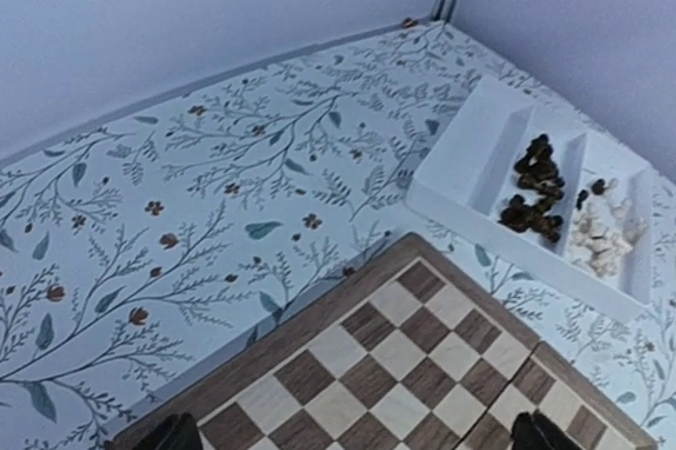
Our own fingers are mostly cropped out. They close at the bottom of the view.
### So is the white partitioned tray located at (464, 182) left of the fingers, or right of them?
right

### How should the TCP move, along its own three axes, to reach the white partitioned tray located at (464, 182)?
right: 4.5 inches / down: 4.1 inches / forward: 15.4 inches

